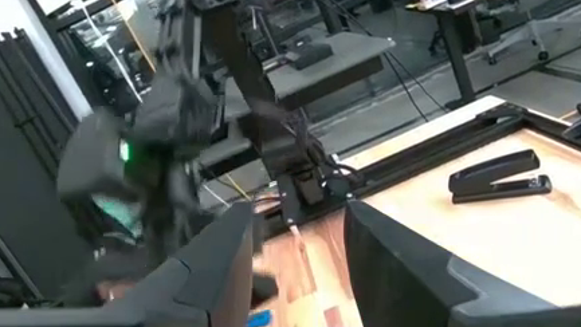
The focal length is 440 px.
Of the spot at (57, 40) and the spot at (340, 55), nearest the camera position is the spot at (340, 55).
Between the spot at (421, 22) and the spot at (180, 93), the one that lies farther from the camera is the spot at (421, 22).
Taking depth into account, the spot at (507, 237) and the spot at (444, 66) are 336 cm apart.
